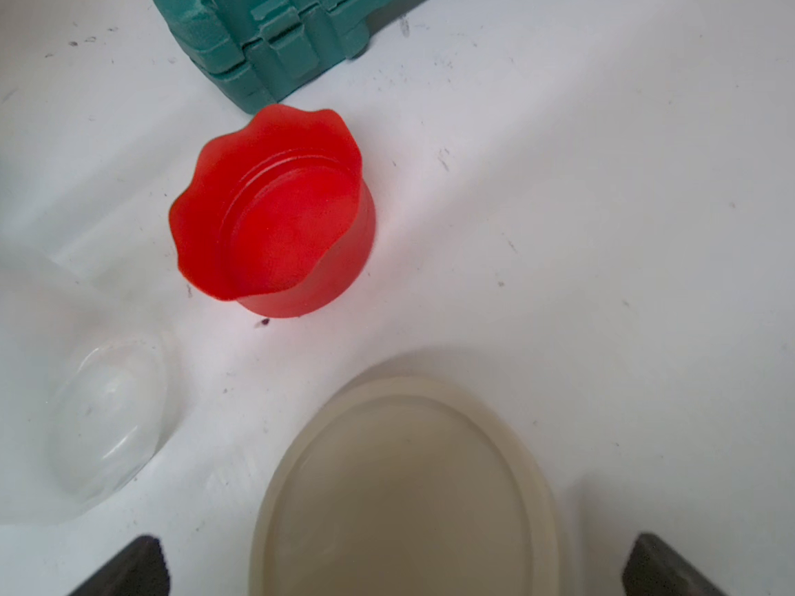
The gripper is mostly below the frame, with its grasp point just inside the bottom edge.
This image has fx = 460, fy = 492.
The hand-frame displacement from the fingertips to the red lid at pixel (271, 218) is five centimetres left, three centimetres up and twelve centimetres forward.
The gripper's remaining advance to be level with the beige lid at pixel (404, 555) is two centimetres.
